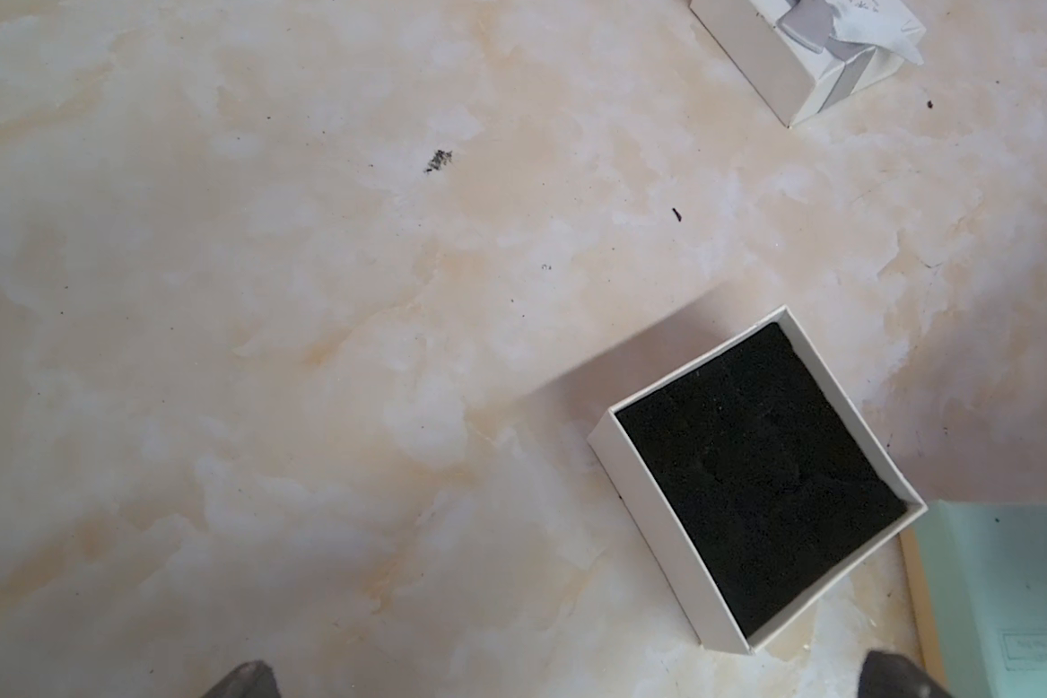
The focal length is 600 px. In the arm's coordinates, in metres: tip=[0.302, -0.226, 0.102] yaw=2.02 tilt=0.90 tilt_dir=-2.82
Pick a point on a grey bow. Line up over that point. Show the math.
Grey bow: pixel (822, 22)
Spot straight below the gripper: (516, 670)
Gap right in the image: about 0.124 m
Gap up in the image: about 0.236 m
Image right, in the arm's axes = (cos(yaw), sin(yaw)) = (cos(2.02), sin(2.02)) = (-0.434, 0.901)
Image up, in the arm's axes = (-sin(yaw), cos(yaw)) = (-0.901, -0.434)
Move = gap right * image right + gap up * image up = 0.124 * (-0.434, 0.901) + 0.236 * (-0.901, -0.434) = (-0.266, 0.009) m
New position = tip + move = (0.302, -0.226) + (-0.266, 0.009) = (0.036, -0.217) m
Length of the move = sqrt((-0.266)^2 + 0.009^2) = 0.266 m
Lined up before the move (within 0.02 m)? 0.266 >= 0.02, so no
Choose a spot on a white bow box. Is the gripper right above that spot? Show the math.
White bow box: pixel (798, 78)
Spot straight below the gripper: (516, 670)
Gap right in the image: about 0.114 m
Gap up in the image: about 0.213 m
Image right, in the arm's axes = (cos(yaw), sin(yaw)) = (cos(2.02), sin(2.02)) = (-0.434, 0.901)
Image up, in the arm's axes = (-sin(yaw), cos(yaw)) = (-0.901, -0.434)
Move = gap right * image right + gap up * image up = 0.114 * (-0.434, 0.901) + 0.213 * (-0.901, -0.434) = (-0.241, 0.010) m
New position = tip + move = (0.302, -0.226) + (-0.241, 0.010) = (0.061, -0.216) m
Length of the move = sqrt((-0.241)^2 + 0.010^2) = 0.241 m
Lined up (within 0.02 m)? 0.241 >= 0.02, so no
